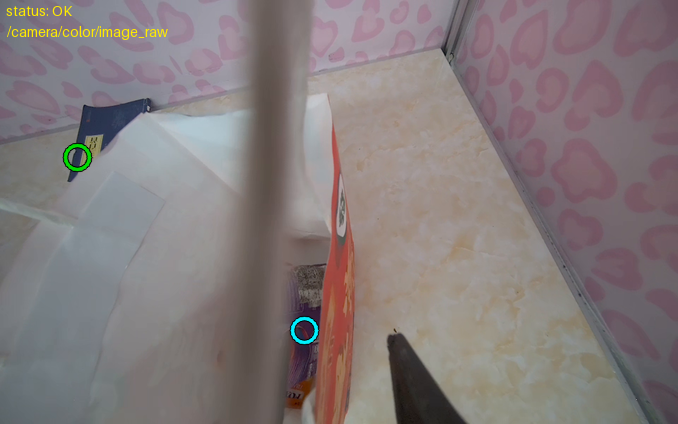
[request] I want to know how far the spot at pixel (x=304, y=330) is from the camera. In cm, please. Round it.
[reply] 25cm
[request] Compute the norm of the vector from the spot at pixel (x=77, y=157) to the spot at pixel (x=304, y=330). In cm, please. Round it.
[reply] 56cm
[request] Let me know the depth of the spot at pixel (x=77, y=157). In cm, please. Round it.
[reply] 46cm
